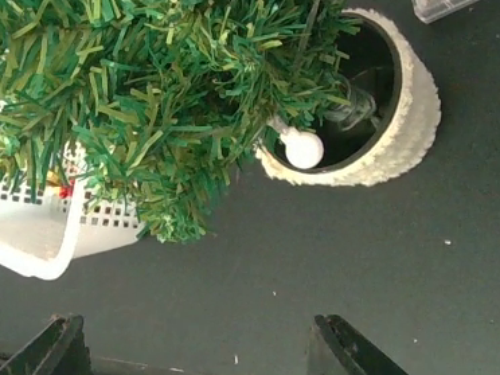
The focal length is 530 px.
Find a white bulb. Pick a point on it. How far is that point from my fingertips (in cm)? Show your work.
Where the fingertips would meet: at (197, 343), depth: about 9.6 cm
White bulb: at (303, 145), depth: about 21.6 cm
Forward = object depth - fingertip depth = 21.6 - 9.6 = 12.0 cm
Right of the fingertips: about 4.6 cm
Down from the fingertips: about -3.9 cm
Straight-line distance = sqrt(forward^2 + right^2 + down^2) = sqrt(12.0^2 + 4.6^2 + (-3.9)^2) = 13.4 cm
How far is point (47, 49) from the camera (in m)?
0.190
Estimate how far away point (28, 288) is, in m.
0.671
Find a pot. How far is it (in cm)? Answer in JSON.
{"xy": [366, 155], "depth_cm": 28.0}
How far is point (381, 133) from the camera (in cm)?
27.4
